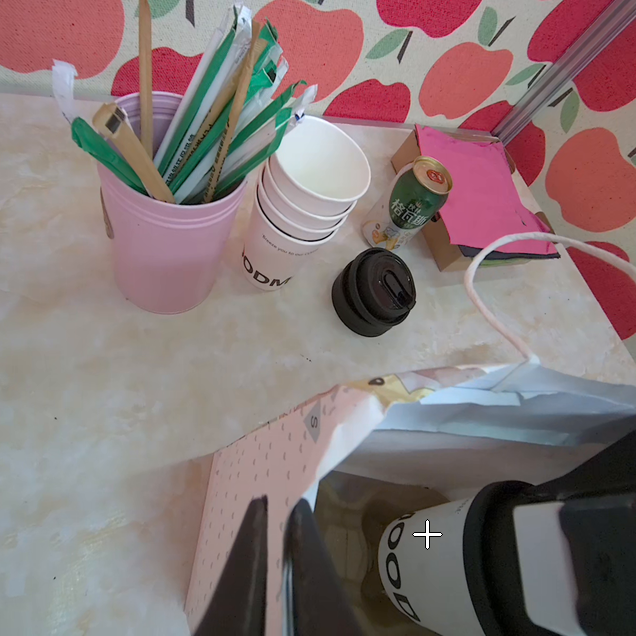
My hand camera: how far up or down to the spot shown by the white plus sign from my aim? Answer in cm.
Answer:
down 13
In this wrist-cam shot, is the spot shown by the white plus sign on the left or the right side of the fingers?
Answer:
right
